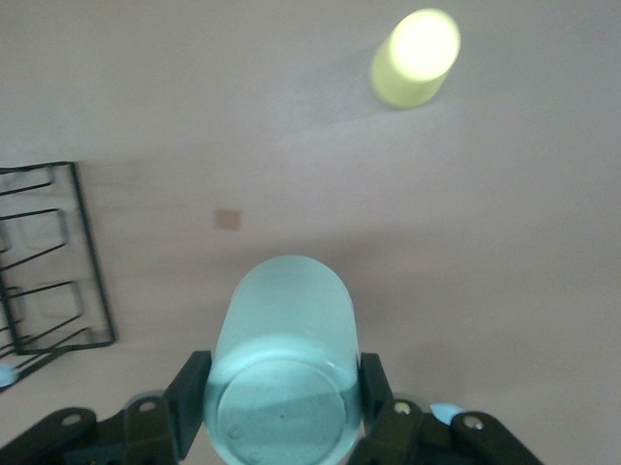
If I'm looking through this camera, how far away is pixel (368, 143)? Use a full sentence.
The range from the camera to pixel (368, 143) is 15.9 inches.
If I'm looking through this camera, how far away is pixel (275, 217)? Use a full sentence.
The range from the camera to pixel (275, 217) is 16.7 inches.
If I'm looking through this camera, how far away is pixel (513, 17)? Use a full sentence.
The range from the camera to pixel (513, 17) is 14.7 inches.
